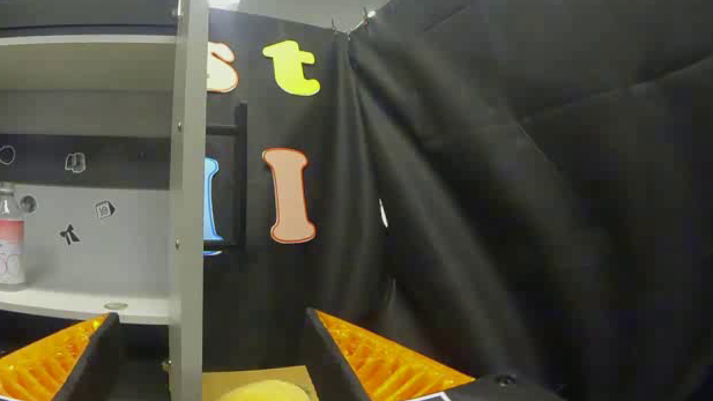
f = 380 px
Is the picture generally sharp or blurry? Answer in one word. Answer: Blurry
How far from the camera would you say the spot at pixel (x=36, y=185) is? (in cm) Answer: Around 57 centimetres.
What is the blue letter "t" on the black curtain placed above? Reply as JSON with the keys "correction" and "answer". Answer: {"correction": "The letter t is yellow-green, not blue.", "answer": "It is above a pinkish-tan letter shaped like an l or I."}
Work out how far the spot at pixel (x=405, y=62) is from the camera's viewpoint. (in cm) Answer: Around 116 centimetres.
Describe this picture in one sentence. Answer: A gripper with two orange fingers points toward an open shelf unit and black curtains decorated with colourful cut-out letters.
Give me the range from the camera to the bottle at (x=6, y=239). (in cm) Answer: Around 39 centimetres.
